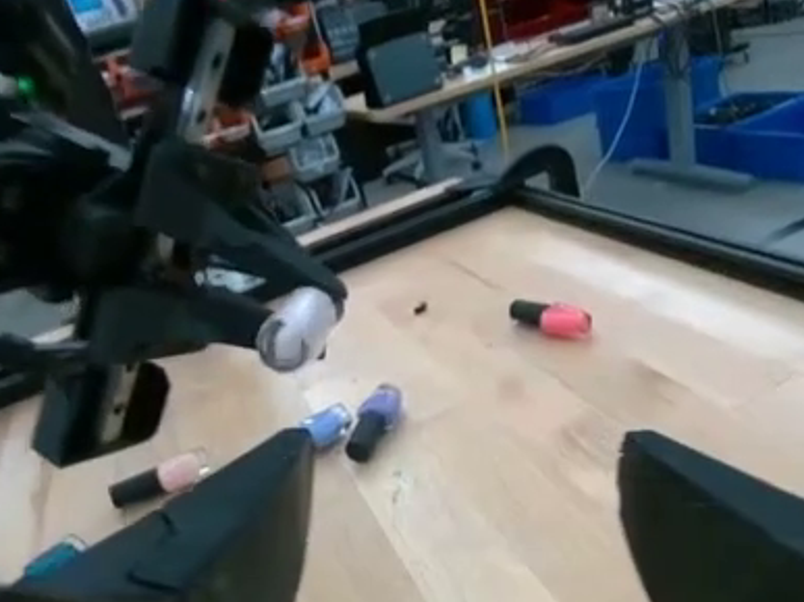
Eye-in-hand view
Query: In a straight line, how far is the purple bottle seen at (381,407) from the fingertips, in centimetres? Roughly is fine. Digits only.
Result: 31
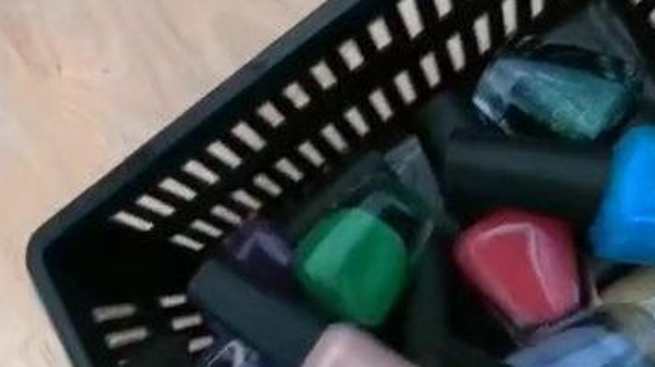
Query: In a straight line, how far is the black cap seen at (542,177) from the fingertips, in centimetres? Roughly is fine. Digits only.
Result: 6
